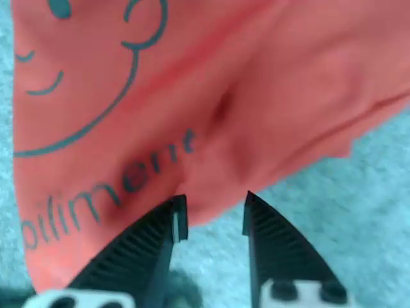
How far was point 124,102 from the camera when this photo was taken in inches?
5.30

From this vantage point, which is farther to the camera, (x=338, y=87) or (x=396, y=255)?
(x=396, y=255)

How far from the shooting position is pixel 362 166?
0.511ft

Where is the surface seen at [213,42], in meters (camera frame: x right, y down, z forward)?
(0.004, -0.049, 0.125)

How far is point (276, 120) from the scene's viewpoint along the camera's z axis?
141 millimetres

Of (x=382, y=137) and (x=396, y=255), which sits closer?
(x=382, y=137)

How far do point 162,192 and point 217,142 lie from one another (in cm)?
3.8

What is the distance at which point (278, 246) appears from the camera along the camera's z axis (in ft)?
0.32

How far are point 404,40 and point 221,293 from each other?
0.17 metres

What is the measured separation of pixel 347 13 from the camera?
0.12 metres

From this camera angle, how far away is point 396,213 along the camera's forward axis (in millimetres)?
169

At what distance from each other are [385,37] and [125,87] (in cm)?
11.9

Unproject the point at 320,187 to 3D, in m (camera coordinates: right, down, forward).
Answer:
(0.064, 0.018, 0.160)

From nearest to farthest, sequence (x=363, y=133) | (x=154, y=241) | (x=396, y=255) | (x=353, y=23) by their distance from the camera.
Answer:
(x=154, y=241) < (x=353, y=23) < (x=363, y=133) < (x=396, y=255)

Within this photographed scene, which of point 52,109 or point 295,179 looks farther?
point 295,179

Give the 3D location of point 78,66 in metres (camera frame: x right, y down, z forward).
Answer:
(-0.056, -0.038, 0.128)

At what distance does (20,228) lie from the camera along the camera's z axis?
0.541 feet

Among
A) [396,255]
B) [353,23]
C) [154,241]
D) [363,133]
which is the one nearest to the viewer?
[154,241]

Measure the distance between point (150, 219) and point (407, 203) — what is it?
0.15m

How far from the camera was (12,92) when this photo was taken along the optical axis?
13.4 centimetres

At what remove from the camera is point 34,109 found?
134 mm

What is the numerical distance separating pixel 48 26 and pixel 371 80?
0.14 meters

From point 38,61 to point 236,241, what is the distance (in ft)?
0.46
